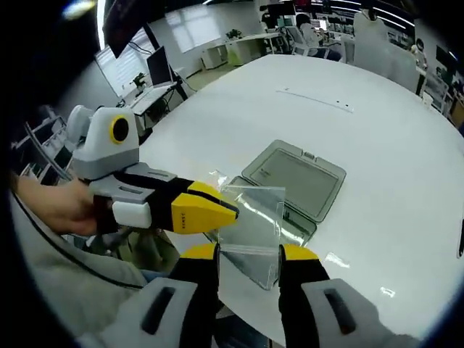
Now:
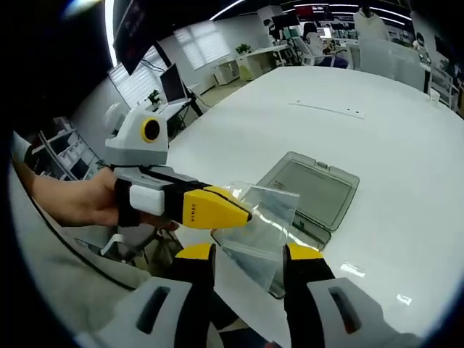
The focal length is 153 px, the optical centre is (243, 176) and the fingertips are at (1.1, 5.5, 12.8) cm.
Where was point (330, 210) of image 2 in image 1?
[315, 201]
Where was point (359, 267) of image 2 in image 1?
[345, 259]
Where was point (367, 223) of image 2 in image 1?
[353, 216]
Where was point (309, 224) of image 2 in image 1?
[294, 214]
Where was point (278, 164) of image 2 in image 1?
[264, 152]
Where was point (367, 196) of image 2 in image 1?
[353, 190]
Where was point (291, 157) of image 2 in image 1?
[277, 145]
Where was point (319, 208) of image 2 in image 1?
[304, 198]
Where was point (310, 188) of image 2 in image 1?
[296, 178]
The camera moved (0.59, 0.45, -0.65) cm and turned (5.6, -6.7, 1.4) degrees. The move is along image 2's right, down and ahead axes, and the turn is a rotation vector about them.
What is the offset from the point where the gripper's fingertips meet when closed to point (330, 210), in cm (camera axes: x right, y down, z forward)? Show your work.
Same point in image 1: (315, 201)
Lens distortion: too large to triangulate
Depth by eye ≈ 22.4 cm
Right of the camera ≈ 14.5 cm
Down from the camera ≈ 5.8 cm
Offset = (right, down, depth) − fingertips = (14.5, 5.8, 22.4) − (1.1, 5.5, 12.8) = (13.4, 0.3, 9.6) cm
Between the fingers? no
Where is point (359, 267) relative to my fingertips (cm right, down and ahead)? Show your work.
Same point in image 1: (345, 259)
Lens distortion: too large to triangulate
Depth by eye ≈ 15.4 cm
Right of the camera ≈ 18.1 cm
Down from the camera ≈ 14.2 cm
Offset = (right, down, depth) − fingertips = (18.1, 14.2, 15.4) − (1.1, 5.5, 12.8) = (17.0, 8.7, 2.6) cm
Between the fingers? no
